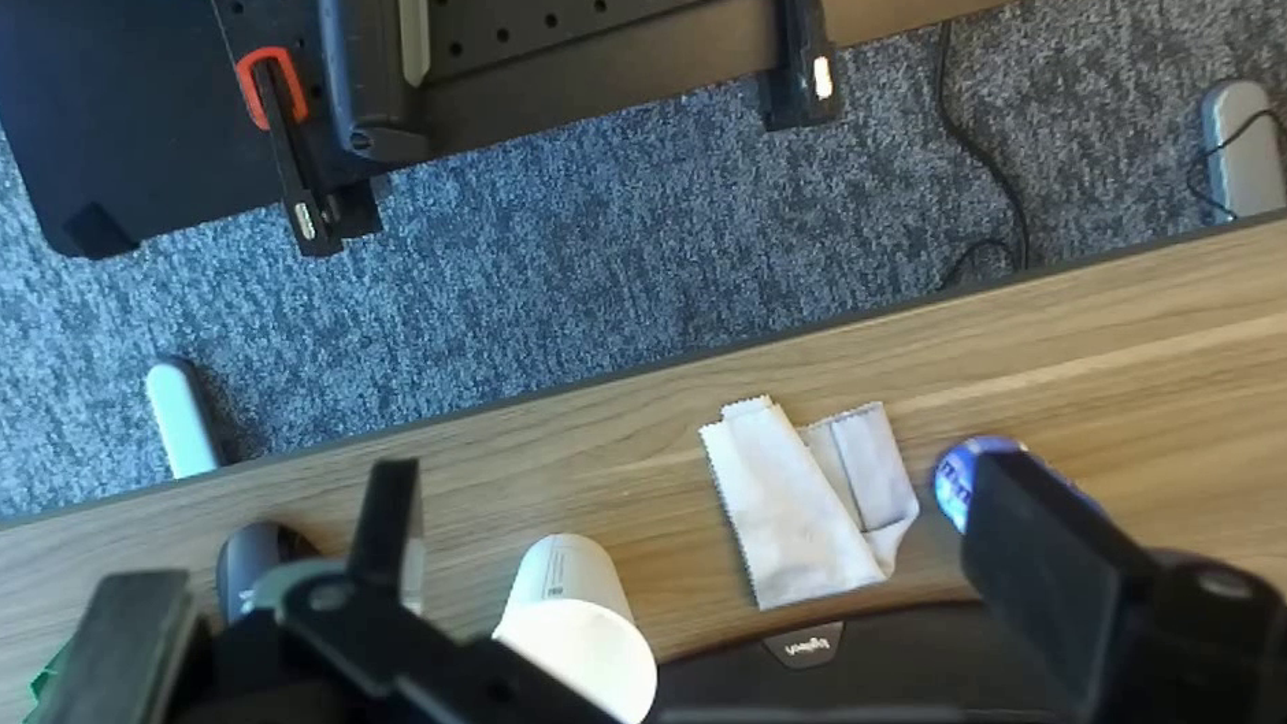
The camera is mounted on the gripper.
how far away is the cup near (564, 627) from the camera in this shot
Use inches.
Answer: 19.6
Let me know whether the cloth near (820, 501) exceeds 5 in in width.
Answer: no
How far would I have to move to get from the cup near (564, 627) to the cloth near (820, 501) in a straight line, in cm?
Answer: 17.3
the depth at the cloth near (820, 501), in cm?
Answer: 56.9
